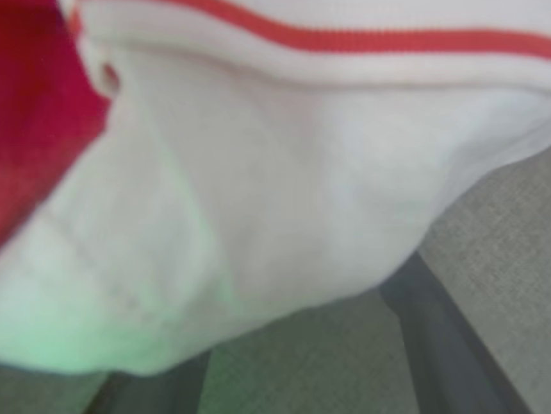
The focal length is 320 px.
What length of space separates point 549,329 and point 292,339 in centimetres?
8.0

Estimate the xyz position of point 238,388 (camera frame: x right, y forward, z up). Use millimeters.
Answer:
(-9, 82, -46)

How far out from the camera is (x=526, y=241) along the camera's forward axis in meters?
0.083

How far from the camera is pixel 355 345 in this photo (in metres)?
0.082

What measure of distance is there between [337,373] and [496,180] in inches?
2.77

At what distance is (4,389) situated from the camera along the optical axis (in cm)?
8.1

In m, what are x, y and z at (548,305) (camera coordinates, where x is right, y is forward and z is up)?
(0.083, 0.085, -0.031)

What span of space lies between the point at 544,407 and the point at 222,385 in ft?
0.331

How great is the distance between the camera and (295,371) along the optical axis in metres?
0.082

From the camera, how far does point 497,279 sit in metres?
0.083

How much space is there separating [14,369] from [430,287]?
10.1 cm

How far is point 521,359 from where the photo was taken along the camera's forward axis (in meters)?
0.085

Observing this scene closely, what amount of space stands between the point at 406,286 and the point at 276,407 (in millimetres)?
46

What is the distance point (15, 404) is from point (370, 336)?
89 mm

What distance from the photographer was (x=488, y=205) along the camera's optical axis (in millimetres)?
82

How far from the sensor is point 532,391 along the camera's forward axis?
0.285 ft

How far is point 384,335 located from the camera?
0.082m

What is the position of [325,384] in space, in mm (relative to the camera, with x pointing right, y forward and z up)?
(13, 82, -46)
